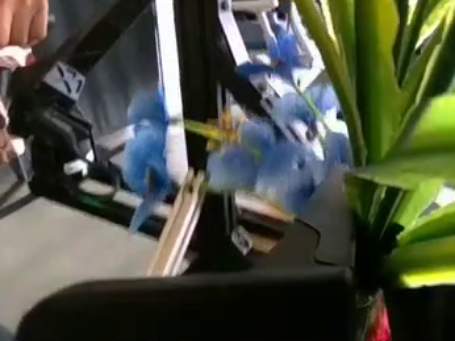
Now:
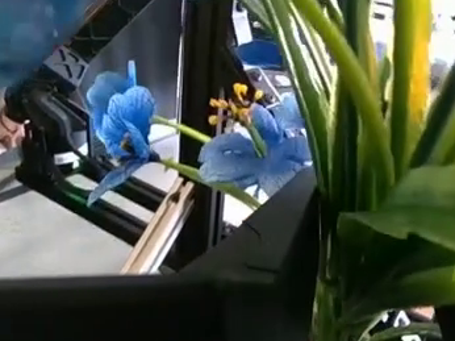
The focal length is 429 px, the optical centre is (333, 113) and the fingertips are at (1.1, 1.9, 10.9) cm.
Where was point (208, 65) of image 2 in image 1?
[203, 63]
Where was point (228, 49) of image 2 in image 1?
[219, 47]
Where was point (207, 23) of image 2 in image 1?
[195, 25]
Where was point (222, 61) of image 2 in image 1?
[216, 57]
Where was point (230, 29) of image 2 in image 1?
[219, 28]
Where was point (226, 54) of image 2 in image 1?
[218, 52]
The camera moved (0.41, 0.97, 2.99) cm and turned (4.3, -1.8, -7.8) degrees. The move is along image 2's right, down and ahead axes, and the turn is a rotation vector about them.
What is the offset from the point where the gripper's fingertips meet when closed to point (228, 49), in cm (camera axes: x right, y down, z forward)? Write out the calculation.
Match in image 1: (219, 47)
Lens distortion: small
Without the rotation = (219, 47) rotated by (-4.3, 1.8, 7.8) degrees = (242, 66)
Shift in y = 66 - 49 = 17 px
Pixels from centre = 66 - 113 = -47 px
Depth = (focal length * move down - pixels from centre * move ahead) / shift = (429 * 0.97 - (-47) * 2.99) / 17 = (416.13 - (-140.53)) / 17 = 556.66 / 17 = 32.7 cm
Right of the camera = (x - centre x) * depth / focal length = (228 - 333) * 32.7 / 429 = -8.0 cm
Down from the camera = (y - centre y) * depth / focal length = (49 - 113) * 32.7 / 429 = -4.9 cm
Offset = (right, down, depth) - fingertips = (-8.0, -4.9, 32.7) - (1.1, 1.9, 10.9) = (-9.1, -6.8, 21.8) cm
Would closing now pinch that exact spot? no
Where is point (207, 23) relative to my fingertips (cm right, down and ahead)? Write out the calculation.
Match in image 1: (195, 25)
Lens distortion: small
Without the rotation = (195, 25) rotated by (-4.3, 1.8, 7.8) degrees = (222, 42)
Shift in y = 42 - 23 = 19 px
Pixels from centre = 42 - 113 = -71 px
Depth = (focal length * move down - pixels from centre * move ahead) / shift = (429 * 0.97 - (-71) * 2.99) / 19 = (416.13 - (-212.29)) / 19 = 628.42 / 19 = 33.1 cm
Right of the camera = (x - centre x) * depth / focal length = (207 - 333) * 33.1 / 429 = -9.7 cm
Down from the camera = (y - centre y) * depth / focal length = (23 - 113) * 33.1 / 429 = -6.9 cm
Offset = (right, down, depth) - fingertips = (-9.7, -6.9, 33.1) - (1.1, 1.9, 10.9) = (-10.8, -8.8, 22.2) cm
Would closing now pinch that exact spot? no
